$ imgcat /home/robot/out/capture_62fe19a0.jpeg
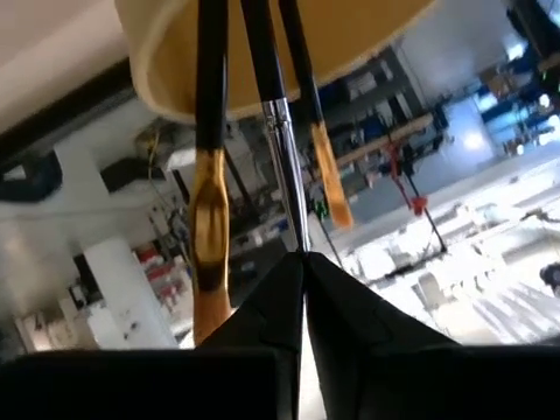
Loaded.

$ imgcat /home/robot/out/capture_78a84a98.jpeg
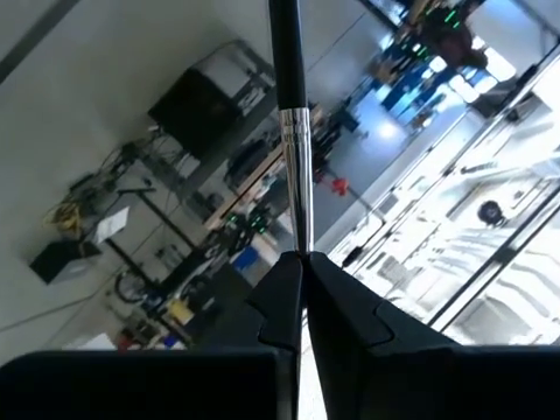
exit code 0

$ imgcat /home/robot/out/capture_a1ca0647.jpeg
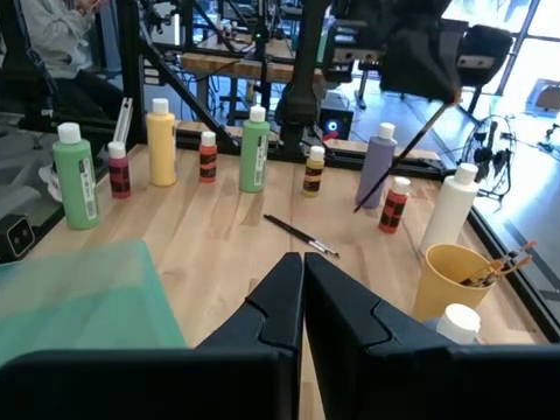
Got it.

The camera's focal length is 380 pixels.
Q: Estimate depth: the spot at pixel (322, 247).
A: 0.62 meters
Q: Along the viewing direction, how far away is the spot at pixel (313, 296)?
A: 0.09 meters
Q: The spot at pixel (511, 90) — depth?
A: 4.50 meters
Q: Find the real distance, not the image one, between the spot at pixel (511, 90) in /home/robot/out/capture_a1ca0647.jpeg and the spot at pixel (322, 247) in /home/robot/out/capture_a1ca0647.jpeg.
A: 4.94 meters
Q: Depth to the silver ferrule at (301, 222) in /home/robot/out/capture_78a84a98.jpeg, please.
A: 0.10 meters
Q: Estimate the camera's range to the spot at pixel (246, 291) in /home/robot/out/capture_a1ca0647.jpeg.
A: 0.52 meters
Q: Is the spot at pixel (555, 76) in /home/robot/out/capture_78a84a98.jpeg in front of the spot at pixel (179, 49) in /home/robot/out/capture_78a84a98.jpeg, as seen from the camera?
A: no
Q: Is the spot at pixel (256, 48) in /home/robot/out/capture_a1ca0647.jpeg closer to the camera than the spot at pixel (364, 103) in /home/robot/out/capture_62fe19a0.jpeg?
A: yes
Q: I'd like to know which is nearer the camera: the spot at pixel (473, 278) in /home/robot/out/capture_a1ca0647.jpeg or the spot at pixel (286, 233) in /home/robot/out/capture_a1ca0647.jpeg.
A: the spot at pixel (473, 278) in /home/robot/out/capture_a1ca0647.jpeg
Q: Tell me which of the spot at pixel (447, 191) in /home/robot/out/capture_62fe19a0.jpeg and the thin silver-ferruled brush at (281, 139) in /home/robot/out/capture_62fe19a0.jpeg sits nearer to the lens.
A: the thin silver-ferruled brush at (281, 139) in /home/robot/out/capture_62fe19a0.jpeg
